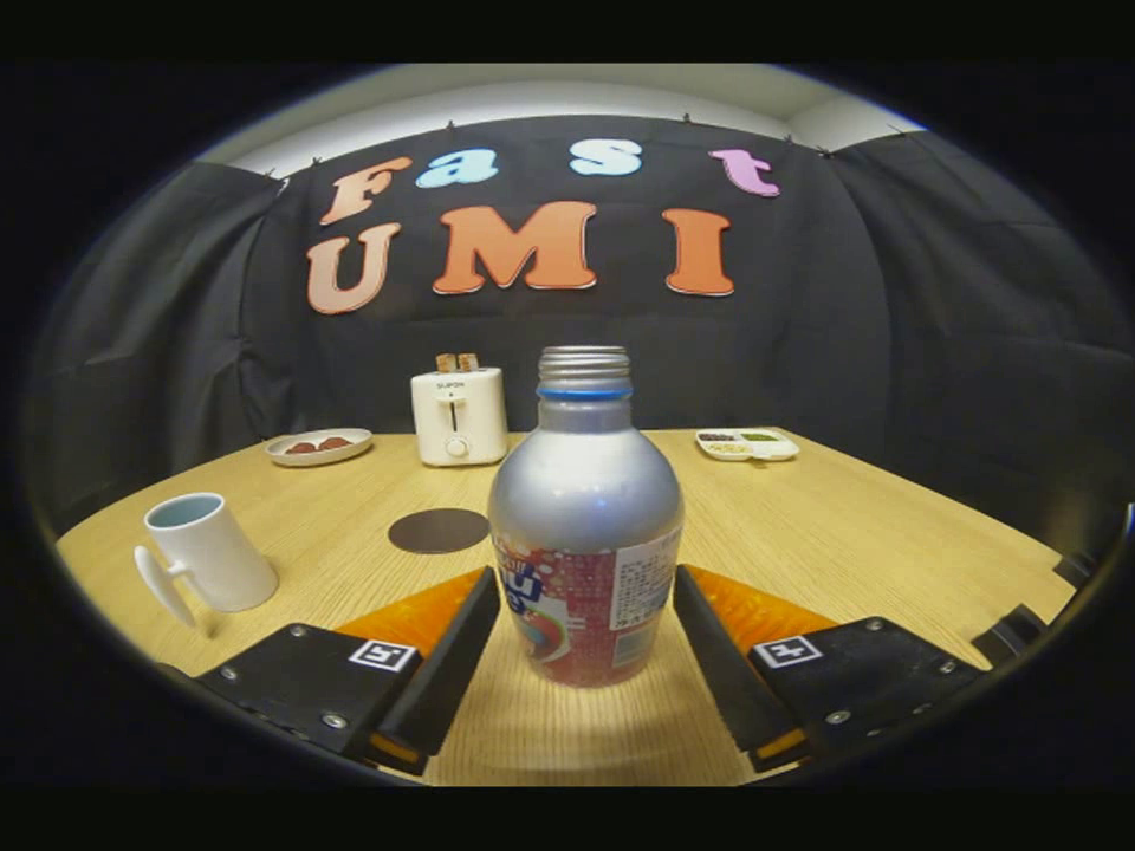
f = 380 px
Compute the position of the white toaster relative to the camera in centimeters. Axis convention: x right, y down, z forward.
(-17.3, -3.0, 53.8)
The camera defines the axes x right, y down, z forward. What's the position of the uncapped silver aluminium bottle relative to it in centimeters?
(0.3, 2.9, 10.7)
